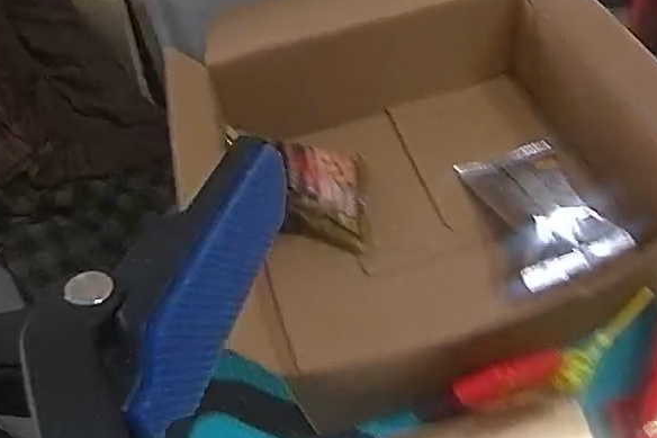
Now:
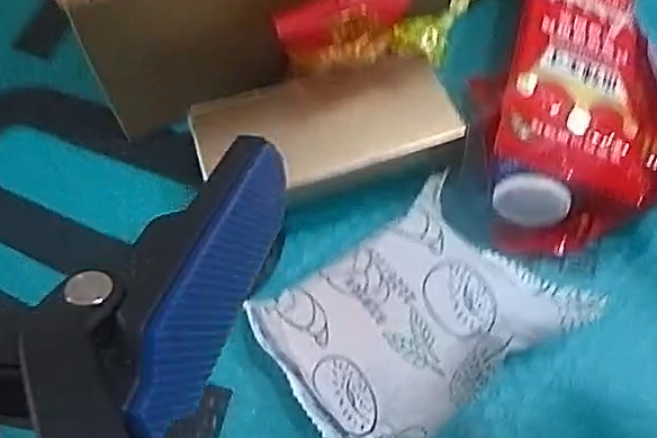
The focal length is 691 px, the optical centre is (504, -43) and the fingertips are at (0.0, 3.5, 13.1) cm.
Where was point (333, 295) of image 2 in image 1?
out of view
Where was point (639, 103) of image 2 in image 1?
out of view
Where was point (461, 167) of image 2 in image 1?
out of view
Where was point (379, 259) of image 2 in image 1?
out of view
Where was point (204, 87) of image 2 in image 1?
[386, 411]
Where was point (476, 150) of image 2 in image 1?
out of view
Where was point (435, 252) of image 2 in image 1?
out of view
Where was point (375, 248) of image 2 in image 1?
out of view
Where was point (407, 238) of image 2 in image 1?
out of view
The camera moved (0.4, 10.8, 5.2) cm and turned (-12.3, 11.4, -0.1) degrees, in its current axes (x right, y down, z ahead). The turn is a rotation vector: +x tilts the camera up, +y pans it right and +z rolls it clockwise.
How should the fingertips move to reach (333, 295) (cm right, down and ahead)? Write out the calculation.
Match in image 1: out of view, so can't triangulate
Depth by eye: about 19.7 cm
Right of the camera: about -5.4 cm
Down from the camera: about 10.8 cm
From the fingertips = (right, down, depth) - fingertips = (-5.4, 10.8, 19.7) - (0.0, 3.5, 13.1) = (-5.4, 7.3, 6.6) cm
Between the fingers? no
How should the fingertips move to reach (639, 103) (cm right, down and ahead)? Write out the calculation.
Match in image 1: out of view, so can't triangulate
Depth by eye: about 26.7 cm
Right of the camera: about 5.4 cm
Down from the camera: about 5.8 cm
From the fingertips = (right, down, depth) - fingertips = (5.4, 5.8, 26.7) - (0.0, 3.5, 13.1) = (5.4, 2.3, 13.6) cm
Between the fingers? no
